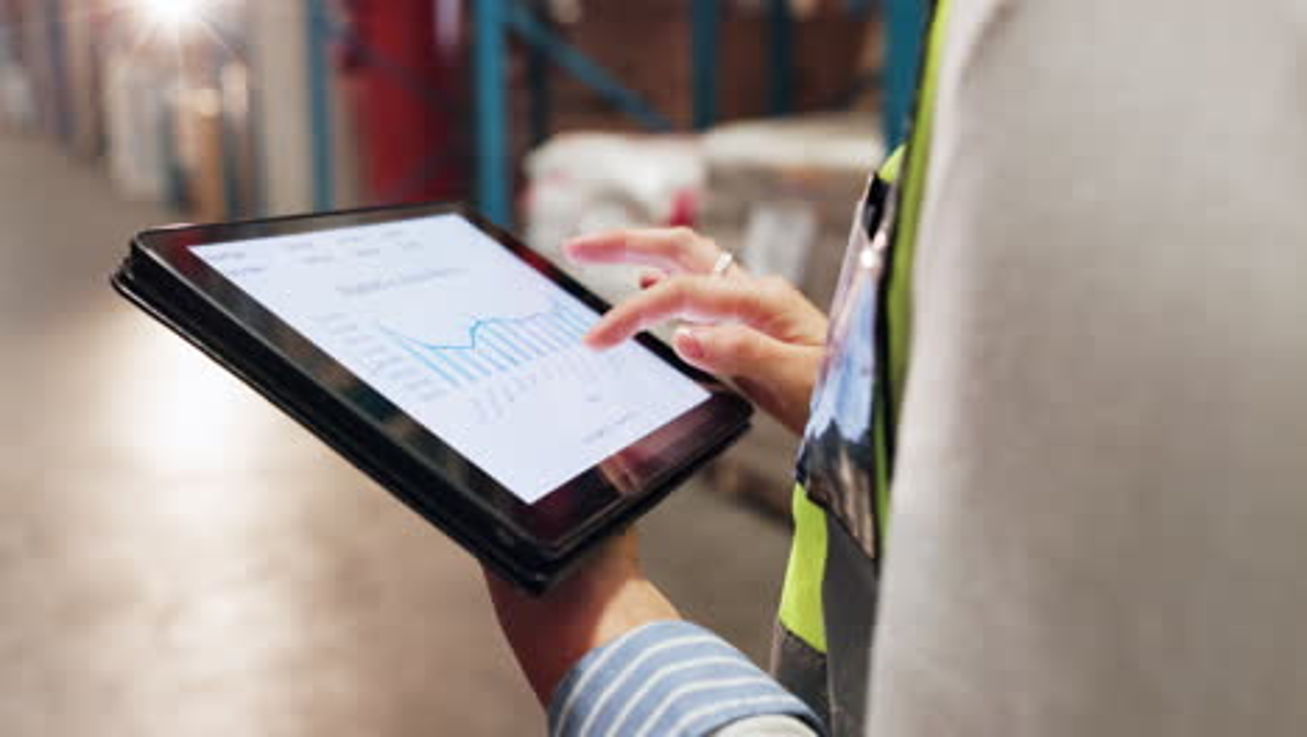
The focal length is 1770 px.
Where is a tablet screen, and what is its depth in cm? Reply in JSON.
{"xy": [462, 344], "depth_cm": 65.4}
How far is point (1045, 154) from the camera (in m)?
0.458
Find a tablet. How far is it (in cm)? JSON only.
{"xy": [442, 369], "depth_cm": 63.0}
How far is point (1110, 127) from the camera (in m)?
0.457
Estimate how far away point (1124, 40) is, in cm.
45.5
